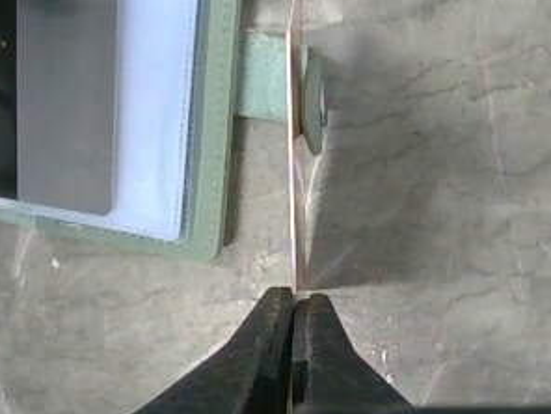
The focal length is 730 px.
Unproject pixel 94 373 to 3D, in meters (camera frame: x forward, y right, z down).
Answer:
(0.231, -0.056, 0.052)

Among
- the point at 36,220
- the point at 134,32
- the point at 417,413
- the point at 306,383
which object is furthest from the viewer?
the point at 36,220

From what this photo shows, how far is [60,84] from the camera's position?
0.208 metres

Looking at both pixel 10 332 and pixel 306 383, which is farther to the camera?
pixel 10 332

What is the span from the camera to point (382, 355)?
0.199 meters

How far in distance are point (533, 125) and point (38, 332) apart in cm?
16.1

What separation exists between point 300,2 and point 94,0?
0.056 m

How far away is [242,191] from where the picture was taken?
20.3 cm

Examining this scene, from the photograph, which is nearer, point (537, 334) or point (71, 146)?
point (537, 334)

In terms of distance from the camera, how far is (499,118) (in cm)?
17.8

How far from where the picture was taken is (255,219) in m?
0.203

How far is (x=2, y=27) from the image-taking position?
20.8cm

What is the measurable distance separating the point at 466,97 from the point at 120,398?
138 mm

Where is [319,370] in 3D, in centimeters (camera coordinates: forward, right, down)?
(10.0, 0.6, 2.2)

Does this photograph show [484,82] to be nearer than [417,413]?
No

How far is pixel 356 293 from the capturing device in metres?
0.198

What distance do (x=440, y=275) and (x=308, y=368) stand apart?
9.7cm

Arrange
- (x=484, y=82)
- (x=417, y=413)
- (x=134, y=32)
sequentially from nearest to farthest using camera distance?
(x=417, y=413)
(x=484, y=82)
(x=134, y=32)

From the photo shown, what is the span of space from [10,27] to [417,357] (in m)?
0.144

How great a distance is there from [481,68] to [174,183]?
0.087 meters

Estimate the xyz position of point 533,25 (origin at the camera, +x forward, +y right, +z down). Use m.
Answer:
(0.171, 0.062, -0.043)

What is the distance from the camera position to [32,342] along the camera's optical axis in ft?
0.773

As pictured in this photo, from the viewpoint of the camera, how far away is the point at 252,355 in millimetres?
108
